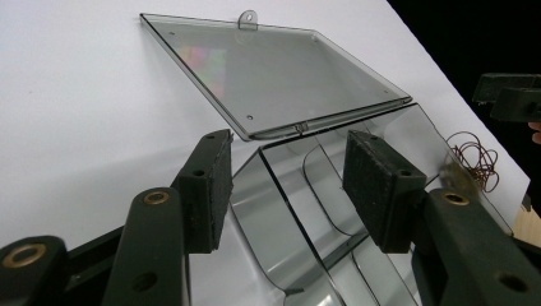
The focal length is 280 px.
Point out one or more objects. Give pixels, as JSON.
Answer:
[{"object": "lid", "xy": [287, 70]}]

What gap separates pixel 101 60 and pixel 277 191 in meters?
0.123

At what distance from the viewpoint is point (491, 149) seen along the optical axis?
1.360 feet

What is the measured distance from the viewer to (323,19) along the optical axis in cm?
33.7

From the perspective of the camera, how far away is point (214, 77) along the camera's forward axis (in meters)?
0.162

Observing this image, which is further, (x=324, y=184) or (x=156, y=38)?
(x=324, y=184)

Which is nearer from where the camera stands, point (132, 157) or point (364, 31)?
point (132, 157)

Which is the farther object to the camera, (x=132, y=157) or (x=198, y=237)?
(x=132, y=157)

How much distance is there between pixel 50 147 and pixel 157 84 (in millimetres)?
65

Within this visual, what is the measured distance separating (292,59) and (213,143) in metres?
0.167

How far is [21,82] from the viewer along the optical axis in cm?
12.4

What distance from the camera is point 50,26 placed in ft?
0.475

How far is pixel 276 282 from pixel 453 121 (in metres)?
0.390

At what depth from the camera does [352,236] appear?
0.163 meters

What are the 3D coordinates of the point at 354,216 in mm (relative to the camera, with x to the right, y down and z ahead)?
(59, 44, 191)

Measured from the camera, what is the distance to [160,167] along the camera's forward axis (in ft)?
0.456

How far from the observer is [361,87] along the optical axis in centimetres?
22.0

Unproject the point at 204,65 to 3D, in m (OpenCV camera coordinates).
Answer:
(-0.039, -0.053, 0.168)
